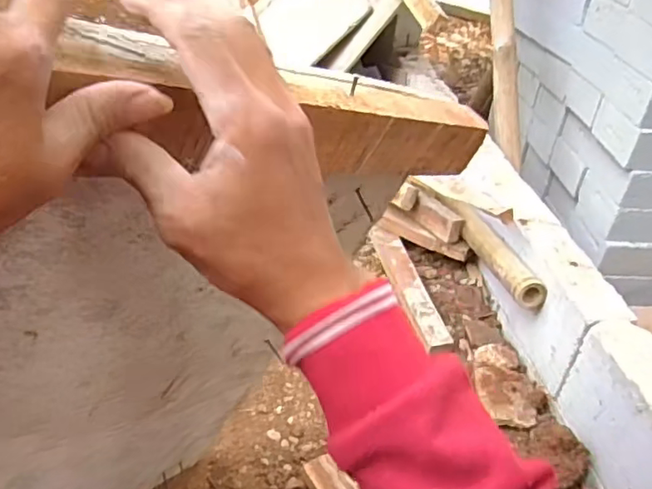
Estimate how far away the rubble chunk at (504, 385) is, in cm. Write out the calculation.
Endpoints: (480, 346), (527, 428)
Actual span ≈ 18.7 cm
Span in the image = √((527 − 480)² + (428 − 346)²) = 95 px
Focal length ≈ 580 px
Distance = focal length × actual span / span in the image = 580 × 18.7 / 95 = 114.2 cm
